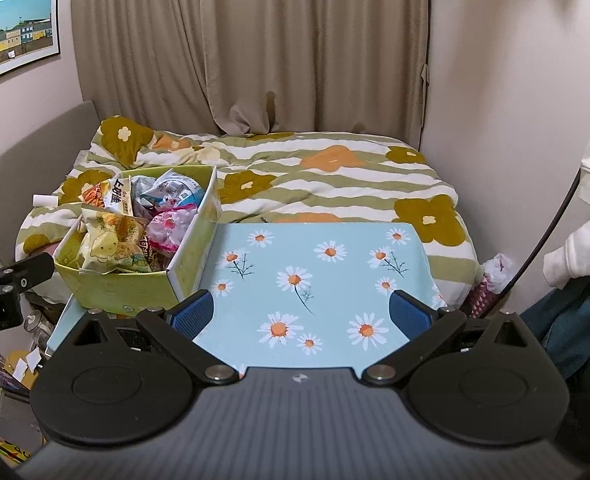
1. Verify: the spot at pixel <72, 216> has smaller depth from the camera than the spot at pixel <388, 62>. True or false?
true
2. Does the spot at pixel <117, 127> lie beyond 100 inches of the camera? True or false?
false
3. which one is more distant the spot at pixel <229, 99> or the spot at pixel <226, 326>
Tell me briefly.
The spot at pixel <229, 99> sits farther back.
